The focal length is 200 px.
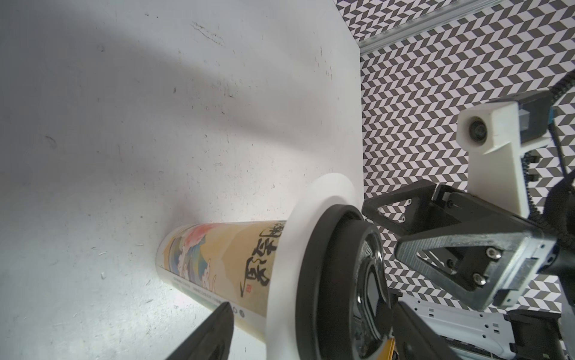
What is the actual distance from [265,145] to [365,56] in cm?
66.8

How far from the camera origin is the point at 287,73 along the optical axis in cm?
38.9

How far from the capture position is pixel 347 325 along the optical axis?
82mm

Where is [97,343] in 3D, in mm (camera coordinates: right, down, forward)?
(-163, 114, 160)

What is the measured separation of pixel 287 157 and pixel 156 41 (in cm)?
23.3

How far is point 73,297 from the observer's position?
0.493 feet

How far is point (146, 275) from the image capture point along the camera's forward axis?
189 mm

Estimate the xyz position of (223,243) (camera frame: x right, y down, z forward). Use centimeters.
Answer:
(-5.4, 3.5, 14.2)

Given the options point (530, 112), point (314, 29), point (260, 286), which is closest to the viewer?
point (260, 286)

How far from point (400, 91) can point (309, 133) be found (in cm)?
47.0

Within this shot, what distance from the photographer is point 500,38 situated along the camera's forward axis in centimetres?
56.8

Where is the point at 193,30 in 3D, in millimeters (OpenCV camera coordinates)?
(-122, -172, 231)

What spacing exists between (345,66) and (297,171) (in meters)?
0.456

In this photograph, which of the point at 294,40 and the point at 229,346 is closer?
the point at 229,346

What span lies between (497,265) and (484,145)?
0.084 meters

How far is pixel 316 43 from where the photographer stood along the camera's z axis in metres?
0.503

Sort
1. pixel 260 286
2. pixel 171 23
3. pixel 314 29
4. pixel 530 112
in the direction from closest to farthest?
pixel 260 286, pixel 530 112, pixel 171 23, pixel 314 29

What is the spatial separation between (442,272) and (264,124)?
289mm

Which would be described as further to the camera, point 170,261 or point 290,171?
point 290,171

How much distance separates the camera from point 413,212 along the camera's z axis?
220 mm

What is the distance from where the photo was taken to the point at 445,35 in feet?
2.089

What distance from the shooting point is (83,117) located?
0.156m

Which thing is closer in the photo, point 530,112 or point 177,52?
point 530,112
